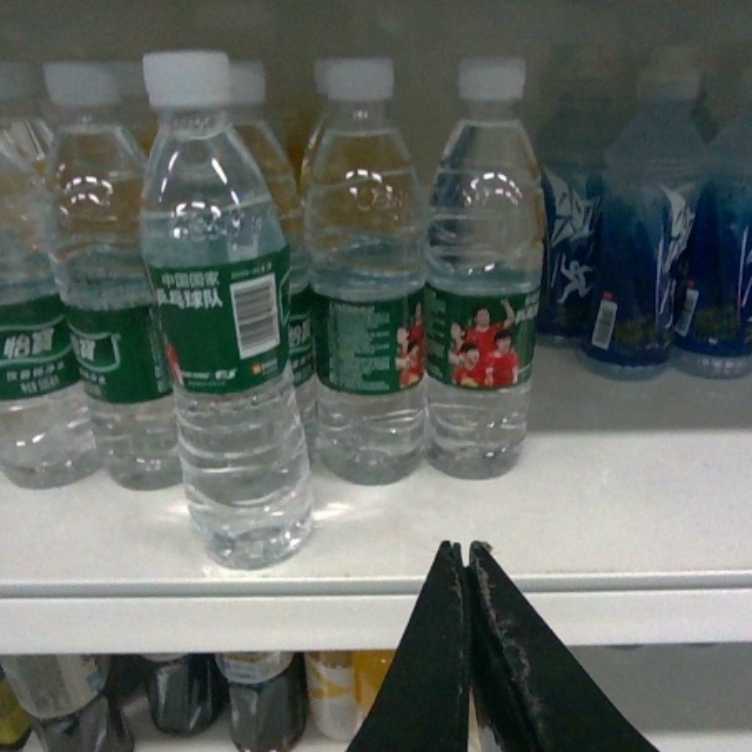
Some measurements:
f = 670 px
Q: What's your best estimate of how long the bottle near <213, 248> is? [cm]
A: 22.6 centimetres
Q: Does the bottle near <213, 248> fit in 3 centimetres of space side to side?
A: no
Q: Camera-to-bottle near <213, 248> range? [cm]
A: 25.6 centimetres
